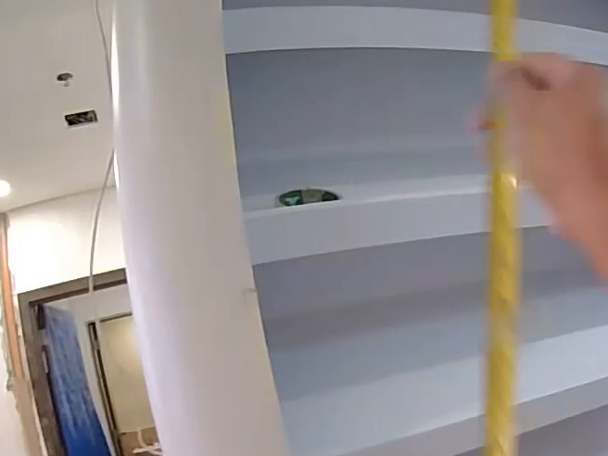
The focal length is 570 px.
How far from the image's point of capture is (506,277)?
295mm

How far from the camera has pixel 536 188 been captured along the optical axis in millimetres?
286

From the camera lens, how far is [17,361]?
3058mm

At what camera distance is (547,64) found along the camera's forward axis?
298 mm

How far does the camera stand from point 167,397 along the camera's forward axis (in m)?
0.522

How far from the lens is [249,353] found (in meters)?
0.499

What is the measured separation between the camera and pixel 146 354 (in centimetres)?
53.9
